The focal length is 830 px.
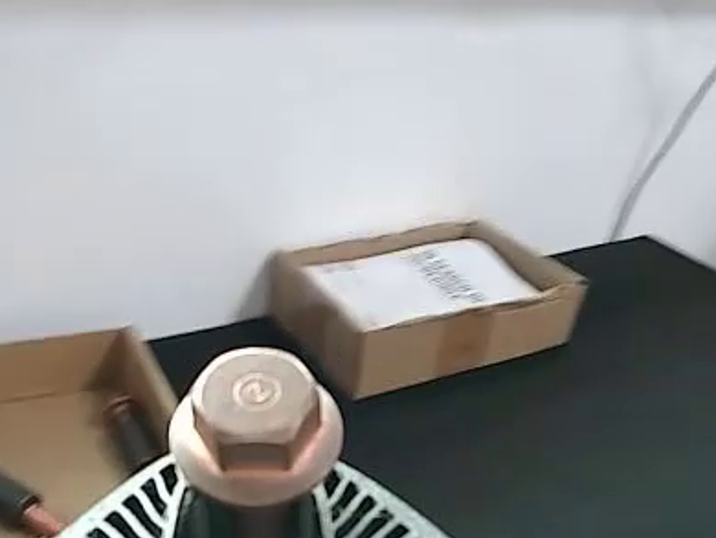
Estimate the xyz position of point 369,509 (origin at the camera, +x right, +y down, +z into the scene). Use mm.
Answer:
(2, 31, 105)

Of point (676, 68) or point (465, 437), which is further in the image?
point (676, 68)

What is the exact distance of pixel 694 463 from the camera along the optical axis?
512 millimetres

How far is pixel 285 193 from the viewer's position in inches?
21.53

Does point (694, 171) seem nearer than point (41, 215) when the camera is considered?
No

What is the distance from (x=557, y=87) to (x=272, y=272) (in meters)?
0.26

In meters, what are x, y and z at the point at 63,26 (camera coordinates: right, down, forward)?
(-0.147, -0.121, 0.421)

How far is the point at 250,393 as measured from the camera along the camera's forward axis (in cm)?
10.5

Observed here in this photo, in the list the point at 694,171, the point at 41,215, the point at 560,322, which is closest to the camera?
the point at 41,215

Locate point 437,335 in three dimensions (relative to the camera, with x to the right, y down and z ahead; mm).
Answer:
(50, 42, 524)

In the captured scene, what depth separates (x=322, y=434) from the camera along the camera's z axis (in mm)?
108

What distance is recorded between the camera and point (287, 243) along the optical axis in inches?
22.22

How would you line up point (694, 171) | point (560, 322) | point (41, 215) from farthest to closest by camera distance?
point (694, 171) → point (560, 322) → point (41, 215)

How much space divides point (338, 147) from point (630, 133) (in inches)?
11.24

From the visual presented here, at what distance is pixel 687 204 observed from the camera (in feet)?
2.64

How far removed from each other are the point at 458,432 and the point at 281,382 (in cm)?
40.7

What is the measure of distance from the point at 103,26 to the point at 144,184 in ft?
0.31

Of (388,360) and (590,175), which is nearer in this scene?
(388,360)

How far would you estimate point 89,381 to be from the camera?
474mm

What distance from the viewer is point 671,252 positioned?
2.597 feet

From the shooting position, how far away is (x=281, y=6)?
1.582 ft

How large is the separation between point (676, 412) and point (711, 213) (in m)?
0.34

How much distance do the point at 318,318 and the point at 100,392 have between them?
0.14 meters
